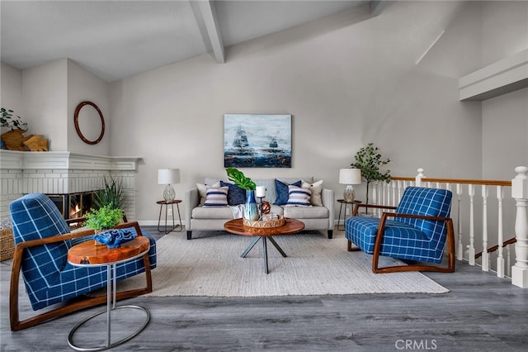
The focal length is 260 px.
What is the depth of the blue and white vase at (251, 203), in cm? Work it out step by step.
Opposite edges: (251, 189), (250, 220)
Physical span ≈ 32.9 cm
Apparent span = √((251 - 250)² + (220 - 189)²) = 31 px
Distance = focal length × physical span / apparent span = 260 × 32.9 / 31 = 275.9 cm
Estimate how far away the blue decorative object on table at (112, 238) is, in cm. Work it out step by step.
Opposite edges: (93, 239), (136, 234)
Physical span ≈ 26.5 cm
Apparent span = √((136 - 93)² + (239 - 234)²) = 43 px
Distance = focal length × physical span / apparent span = 260 × 26.5 / 43 = 160.2 cm
